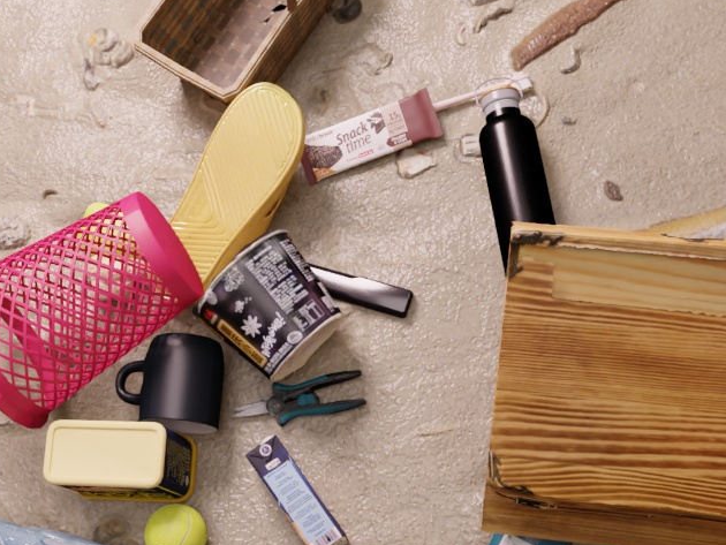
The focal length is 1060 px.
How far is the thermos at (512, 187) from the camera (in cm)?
112.0
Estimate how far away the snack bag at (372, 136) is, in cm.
117.4
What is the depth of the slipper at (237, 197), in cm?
117.0
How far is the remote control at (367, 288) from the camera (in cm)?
115.3
